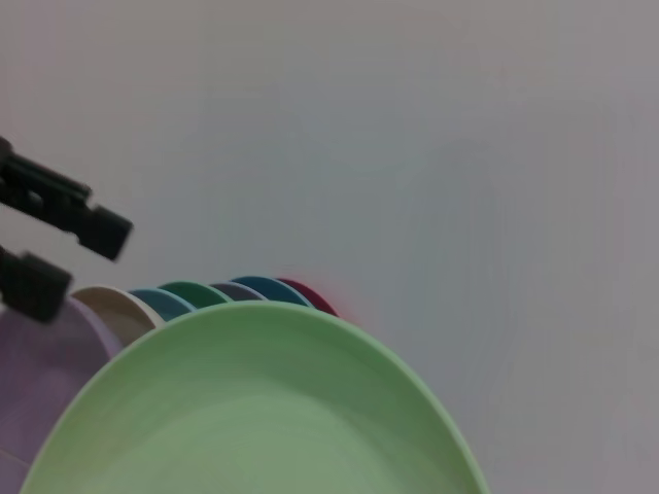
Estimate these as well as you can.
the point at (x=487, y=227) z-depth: 423 mm
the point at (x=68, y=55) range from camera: 508 mm
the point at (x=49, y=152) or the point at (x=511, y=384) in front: the point at (x=511, y=384)
